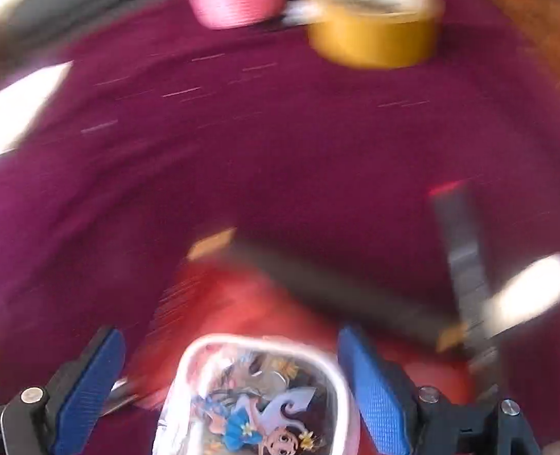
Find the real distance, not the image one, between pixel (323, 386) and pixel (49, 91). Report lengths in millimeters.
Approximately 522 millimeters
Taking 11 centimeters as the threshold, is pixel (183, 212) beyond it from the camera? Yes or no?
Yes
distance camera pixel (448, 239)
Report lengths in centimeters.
Approximately 17.7 centimeters
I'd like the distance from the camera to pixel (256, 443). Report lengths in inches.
Approximately 4.0 inches
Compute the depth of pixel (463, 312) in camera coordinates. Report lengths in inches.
Approximately 5.8 inches
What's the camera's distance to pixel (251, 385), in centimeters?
Approximately 11.3 centimeters
